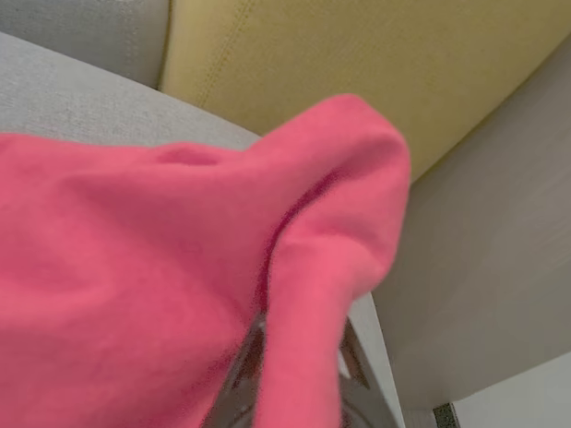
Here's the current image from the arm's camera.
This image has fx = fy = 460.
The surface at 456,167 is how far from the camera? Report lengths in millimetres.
Around 527 mm.
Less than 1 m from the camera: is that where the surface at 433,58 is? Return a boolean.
True
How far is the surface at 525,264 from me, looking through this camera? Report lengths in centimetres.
Around 42.4 cm.
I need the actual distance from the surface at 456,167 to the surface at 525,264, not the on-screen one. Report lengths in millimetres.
Around 147 mm.
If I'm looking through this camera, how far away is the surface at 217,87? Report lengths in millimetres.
Around 451 mm.
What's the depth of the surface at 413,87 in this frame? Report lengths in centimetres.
Around 45.3 cm.
